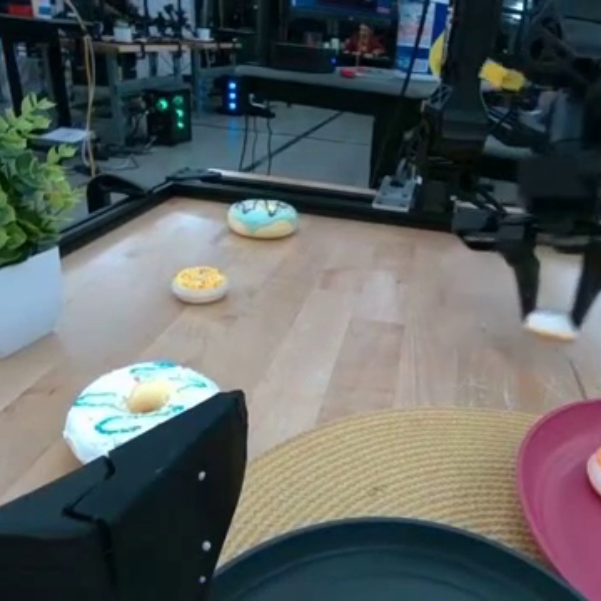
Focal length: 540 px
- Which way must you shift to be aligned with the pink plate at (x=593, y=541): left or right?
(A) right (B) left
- (A)
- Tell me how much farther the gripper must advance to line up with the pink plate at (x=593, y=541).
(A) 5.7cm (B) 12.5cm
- (B)
